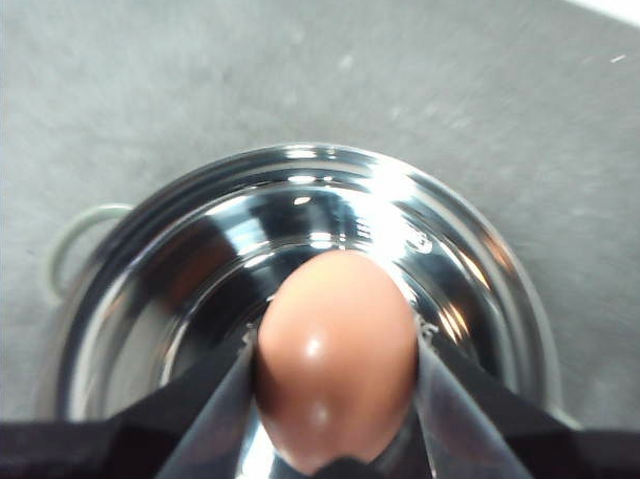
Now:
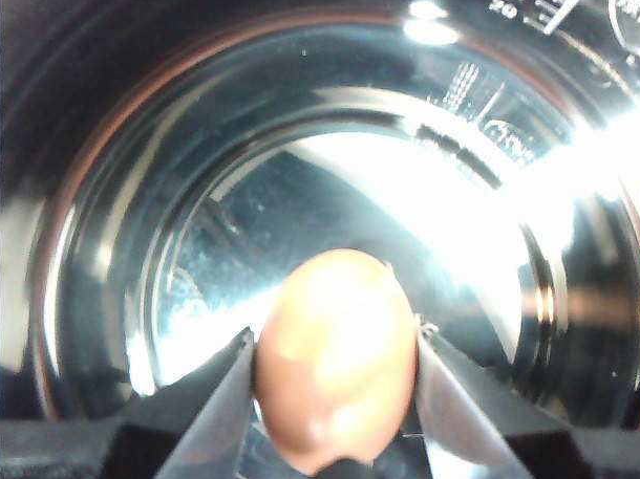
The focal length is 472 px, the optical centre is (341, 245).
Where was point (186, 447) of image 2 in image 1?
on the gripper
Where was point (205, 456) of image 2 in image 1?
on the gripper
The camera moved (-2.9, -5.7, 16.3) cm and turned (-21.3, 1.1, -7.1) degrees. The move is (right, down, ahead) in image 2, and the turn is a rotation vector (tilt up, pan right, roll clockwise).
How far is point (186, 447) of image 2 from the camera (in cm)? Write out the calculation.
Match in image 1: it moves with the camera, so can't triangulate
Depth by eye ≈ 8.5 cm
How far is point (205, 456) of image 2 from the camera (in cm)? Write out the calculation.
Match in image 1: it moves with the camera, so can't triangulate
Depth by eye ≈ 9.6 cm
